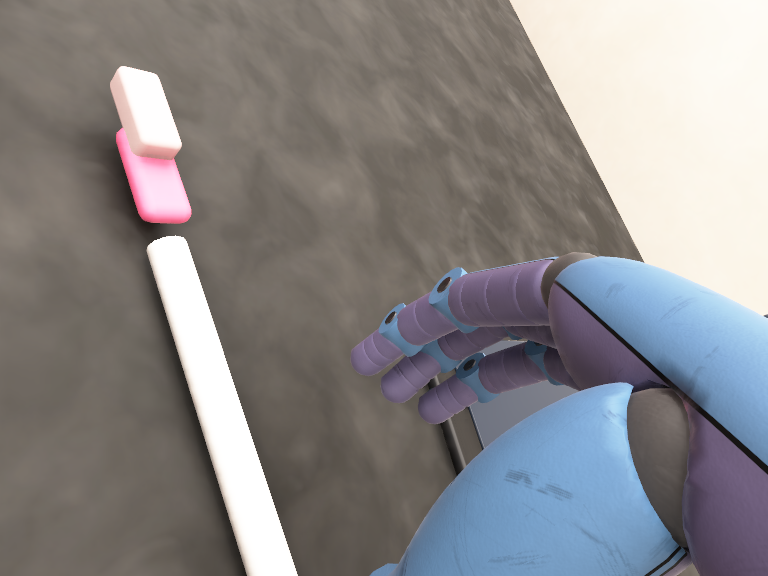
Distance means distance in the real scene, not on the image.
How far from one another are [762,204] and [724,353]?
141.5 cm

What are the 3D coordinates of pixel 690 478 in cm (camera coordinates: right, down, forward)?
(3.9, 2.4, 7.3)

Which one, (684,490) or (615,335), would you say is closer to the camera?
(684,490)

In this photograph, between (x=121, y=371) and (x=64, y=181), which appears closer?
(x=121, y=371)

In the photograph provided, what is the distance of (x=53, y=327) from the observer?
199 mm

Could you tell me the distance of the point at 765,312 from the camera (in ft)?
4.03

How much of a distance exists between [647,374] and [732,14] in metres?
1.59

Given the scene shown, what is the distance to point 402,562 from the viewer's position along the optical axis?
3.86 inches

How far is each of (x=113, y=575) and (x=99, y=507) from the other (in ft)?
0.07

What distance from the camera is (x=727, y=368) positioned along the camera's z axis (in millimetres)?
78

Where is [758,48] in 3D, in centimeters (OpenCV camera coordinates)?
(83.5, -53.4, 127.9)

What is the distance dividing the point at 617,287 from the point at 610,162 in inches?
60.24

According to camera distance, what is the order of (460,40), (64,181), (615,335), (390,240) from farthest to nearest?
(460,40) > (390,240) > (64,181) > (615,335)

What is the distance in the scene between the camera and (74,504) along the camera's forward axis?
178mm

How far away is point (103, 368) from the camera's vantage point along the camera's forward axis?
0.20 metres

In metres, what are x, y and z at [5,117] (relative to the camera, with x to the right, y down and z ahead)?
(-0.148, -0.067, 0.224)

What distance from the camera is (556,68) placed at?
1.63 m

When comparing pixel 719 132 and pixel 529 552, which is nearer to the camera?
pixel 529 552

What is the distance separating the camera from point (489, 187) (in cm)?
50.5

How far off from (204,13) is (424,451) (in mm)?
284

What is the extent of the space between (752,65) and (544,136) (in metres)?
0.93

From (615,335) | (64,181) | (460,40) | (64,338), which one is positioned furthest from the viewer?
(460,40)

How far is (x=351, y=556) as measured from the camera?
23.6 centimetres
